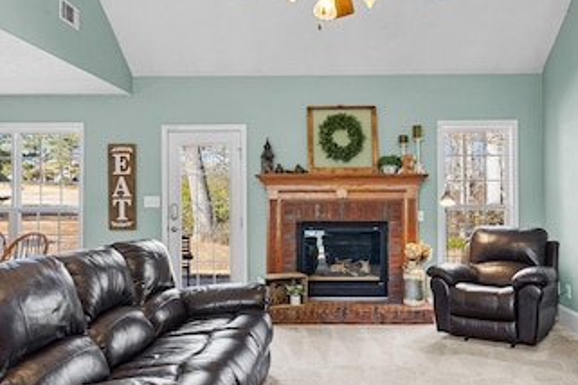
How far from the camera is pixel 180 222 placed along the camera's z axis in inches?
257

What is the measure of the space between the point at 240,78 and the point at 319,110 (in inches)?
39.5

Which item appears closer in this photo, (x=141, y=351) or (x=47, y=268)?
(x=47, y=268)

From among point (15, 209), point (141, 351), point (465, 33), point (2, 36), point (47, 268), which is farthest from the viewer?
point (15, 209)

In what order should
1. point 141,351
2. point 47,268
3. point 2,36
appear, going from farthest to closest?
point 2,36
point 141,351
point 47,268

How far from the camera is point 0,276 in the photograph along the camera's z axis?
7.49 feet

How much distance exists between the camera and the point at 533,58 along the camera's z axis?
19.4 ft

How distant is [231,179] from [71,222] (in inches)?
76.8

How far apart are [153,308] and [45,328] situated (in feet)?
3.98

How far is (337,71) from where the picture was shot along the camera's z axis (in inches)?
248

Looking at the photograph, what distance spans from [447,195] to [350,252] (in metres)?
1.28

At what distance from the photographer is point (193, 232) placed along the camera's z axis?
6.53 m

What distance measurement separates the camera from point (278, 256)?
6.17m

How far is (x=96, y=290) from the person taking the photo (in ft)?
9.91

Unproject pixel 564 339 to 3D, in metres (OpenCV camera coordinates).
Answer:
(2.48, 1.32, 4.65)

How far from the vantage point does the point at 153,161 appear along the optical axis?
21.4ft

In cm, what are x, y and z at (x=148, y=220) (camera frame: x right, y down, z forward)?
(-160, 33, 654)

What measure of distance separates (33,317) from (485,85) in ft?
17.7

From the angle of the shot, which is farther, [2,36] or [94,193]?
[94,193]

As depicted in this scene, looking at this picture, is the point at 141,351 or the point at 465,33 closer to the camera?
the point at 141,351

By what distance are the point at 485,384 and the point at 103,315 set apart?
8.15 ft

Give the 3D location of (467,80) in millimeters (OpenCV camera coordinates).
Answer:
(2087, -1307, 6193)

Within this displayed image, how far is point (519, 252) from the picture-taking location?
4.98 m
